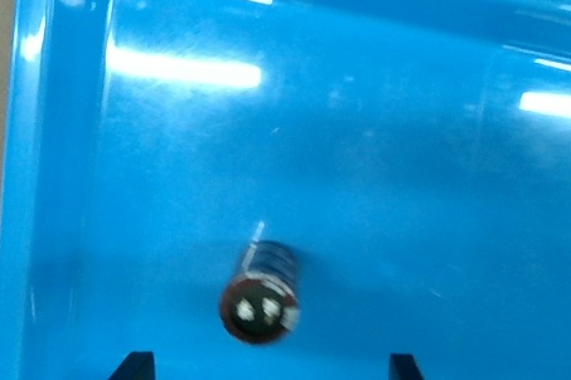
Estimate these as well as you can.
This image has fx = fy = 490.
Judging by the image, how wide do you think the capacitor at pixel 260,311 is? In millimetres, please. 28 millimetres
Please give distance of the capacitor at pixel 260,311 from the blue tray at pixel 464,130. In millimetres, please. 121 millimetres
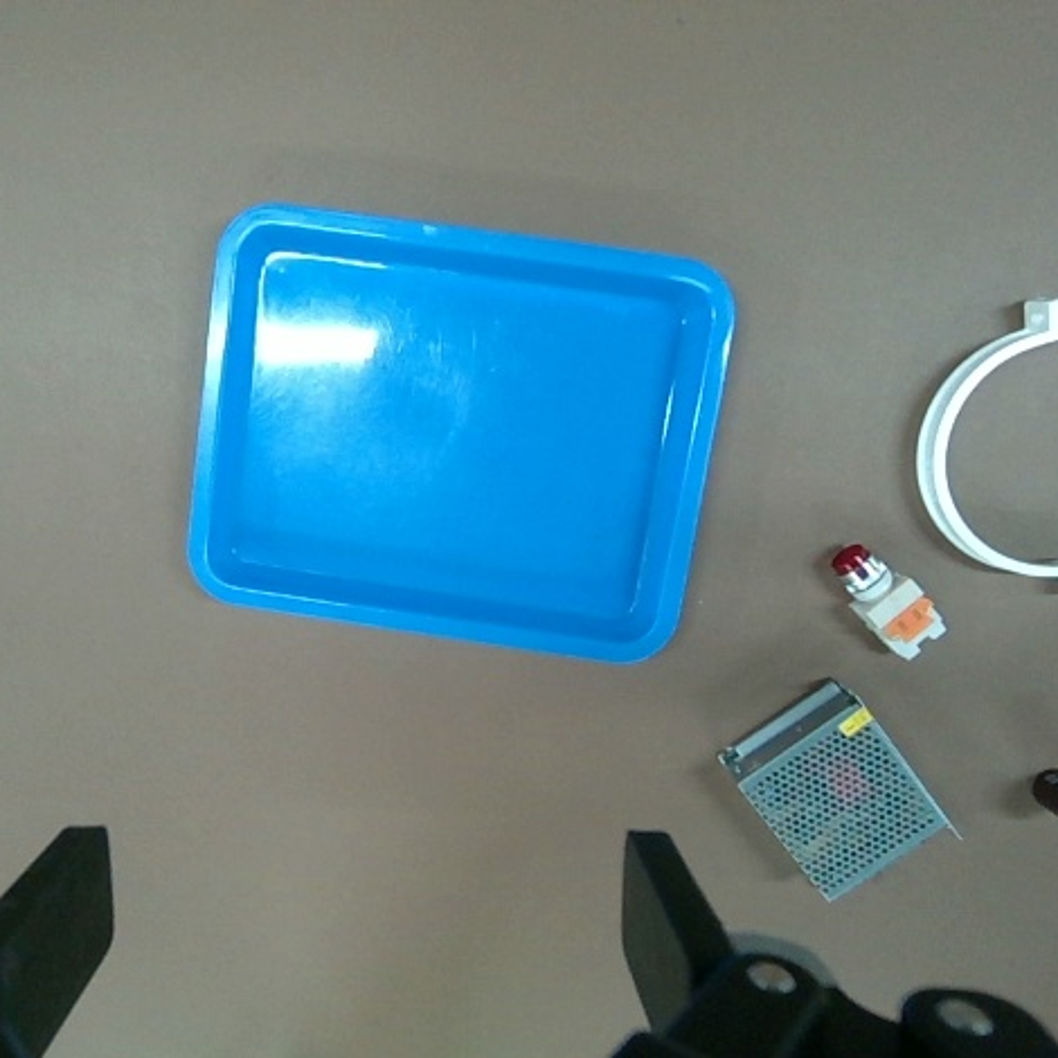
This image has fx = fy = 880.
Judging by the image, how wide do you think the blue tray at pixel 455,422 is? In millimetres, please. 332 millimetres
